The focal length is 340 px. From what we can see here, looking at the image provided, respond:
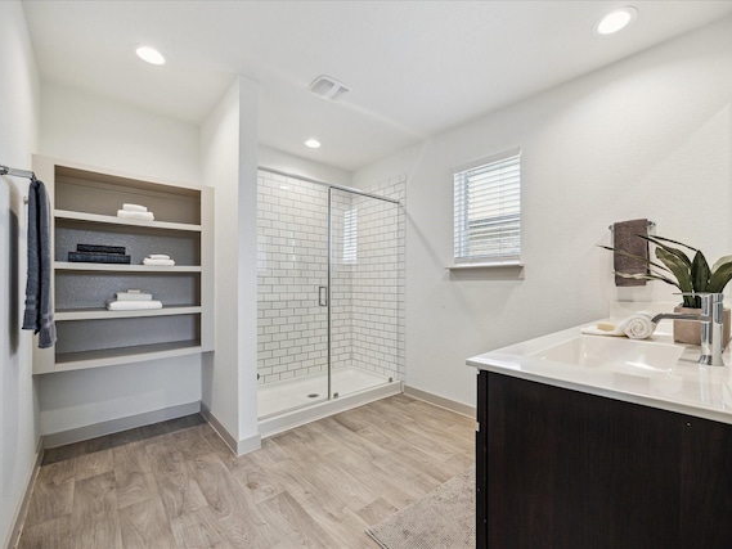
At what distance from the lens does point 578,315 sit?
2.18 m

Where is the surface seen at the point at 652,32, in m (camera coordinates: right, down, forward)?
(1.60, -1.35, 1.80)

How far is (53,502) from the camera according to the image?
6.09 feet

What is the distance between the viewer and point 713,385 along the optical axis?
2.63 feet

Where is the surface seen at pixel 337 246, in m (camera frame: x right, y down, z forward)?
(-0.28, -0.29, 3.50)

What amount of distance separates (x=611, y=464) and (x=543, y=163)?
214cm

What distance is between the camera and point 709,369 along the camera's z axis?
962mm

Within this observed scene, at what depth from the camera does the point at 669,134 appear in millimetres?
1834

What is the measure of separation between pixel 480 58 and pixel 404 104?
0.72 m

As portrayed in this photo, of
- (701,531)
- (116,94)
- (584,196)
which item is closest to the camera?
(701,531)

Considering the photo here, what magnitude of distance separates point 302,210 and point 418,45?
188 cm

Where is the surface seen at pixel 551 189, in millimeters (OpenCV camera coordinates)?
(1322, -602, 2330)

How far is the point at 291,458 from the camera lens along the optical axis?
7.33 ft

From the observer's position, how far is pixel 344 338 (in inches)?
147

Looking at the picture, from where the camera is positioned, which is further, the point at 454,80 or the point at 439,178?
the point at 439,178

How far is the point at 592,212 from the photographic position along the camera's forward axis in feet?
6.97

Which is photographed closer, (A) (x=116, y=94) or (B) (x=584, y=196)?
(B) (x=584, y=196)

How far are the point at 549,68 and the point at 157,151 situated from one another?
306cm

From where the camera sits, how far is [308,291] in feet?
11.4

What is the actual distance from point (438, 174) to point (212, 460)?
287 centimetres

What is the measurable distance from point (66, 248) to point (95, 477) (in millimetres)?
1568

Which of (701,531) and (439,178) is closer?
(701,531)

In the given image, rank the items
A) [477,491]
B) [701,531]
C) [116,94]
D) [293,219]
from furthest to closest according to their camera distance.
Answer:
[293,219]
[116,94]
[477,491]
[701,531]
